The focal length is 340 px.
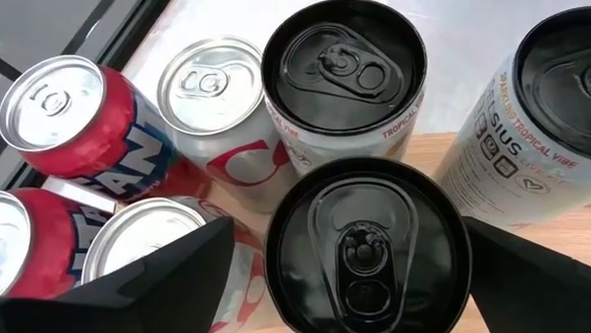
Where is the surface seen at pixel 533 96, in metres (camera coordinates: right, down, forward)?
(0.072, -0.021, 0.099)

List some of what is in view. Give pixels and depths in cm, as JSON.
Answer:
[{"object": "black-topped can", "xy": [365, 257], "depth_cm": 8.6}]

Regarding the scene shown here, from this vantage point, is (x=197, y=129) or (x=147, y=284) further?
(x=197, y=129)

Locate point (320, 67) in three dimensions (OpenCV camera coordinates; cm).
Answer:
(0.8, -3.3, 11.3)

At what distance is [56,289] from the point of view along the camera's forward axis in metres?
0.15

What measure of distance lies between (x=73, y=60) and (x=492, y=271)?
0.21 meters

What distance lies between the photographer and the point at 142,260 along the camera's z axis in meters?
0.07

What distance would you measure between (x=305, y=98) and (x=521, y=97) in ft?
0.22

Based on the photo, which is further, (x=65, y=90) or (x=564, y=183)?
(x=65, y=90)

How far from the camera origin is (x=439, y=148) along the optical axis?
249mm

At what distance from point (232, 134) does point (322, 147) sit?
2.20 inches

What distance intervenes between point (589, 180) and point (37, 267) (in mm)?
204

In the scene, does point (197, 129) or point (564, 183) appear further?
point (197, 129)

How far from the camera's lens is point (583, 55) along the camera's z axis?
99 mm

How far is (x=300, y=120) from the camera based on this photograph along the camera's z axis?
0.358 ft

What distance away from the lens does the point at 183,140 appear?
157 millimetres

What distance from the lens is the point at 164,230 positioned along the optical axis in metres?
0.14

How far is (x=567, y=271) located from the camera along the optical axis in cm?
6.5
